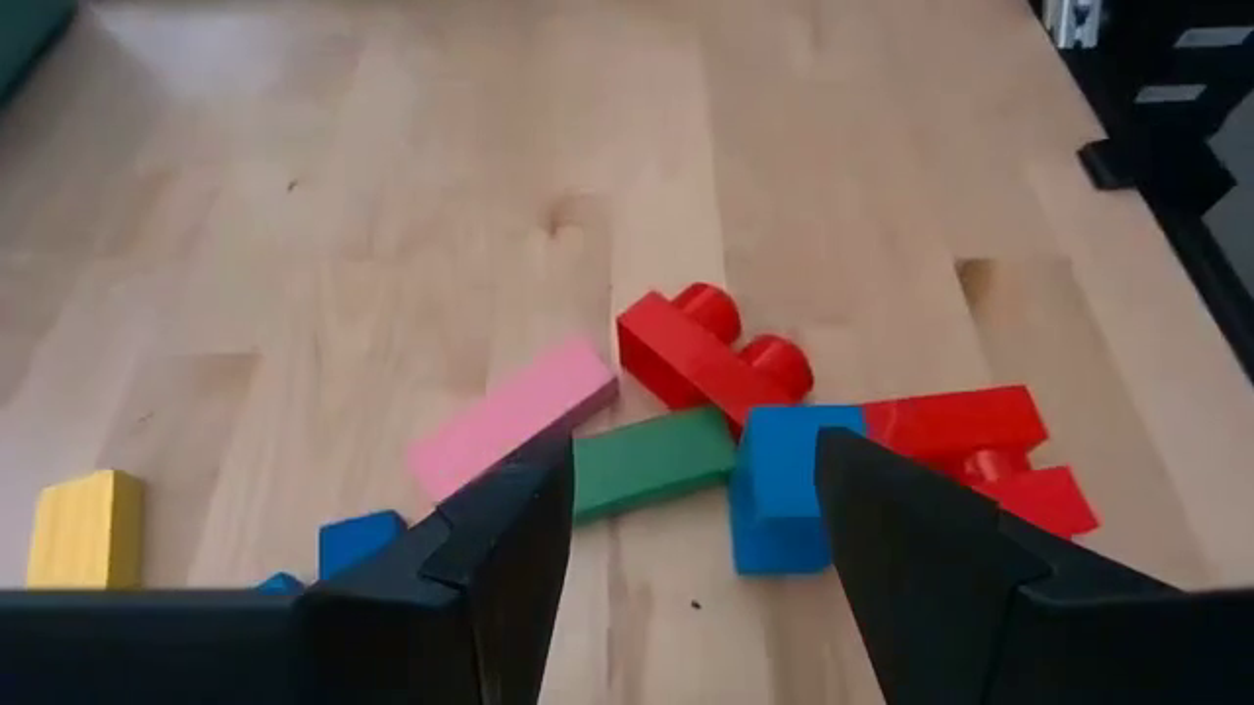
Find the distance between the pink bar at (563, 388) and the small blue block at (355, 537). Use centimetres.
Around 8.1cm
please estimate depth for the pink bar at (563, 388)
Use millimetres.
Around 222mm
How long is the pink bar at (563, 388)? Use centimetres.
Around 7.3cm
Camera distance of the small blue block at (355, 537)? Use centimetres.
Around 19.7cm
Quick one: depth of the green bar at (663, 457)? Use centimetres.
Around 20.5cm
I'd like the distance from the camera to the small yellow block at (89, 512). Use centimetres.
Around 20.5cm
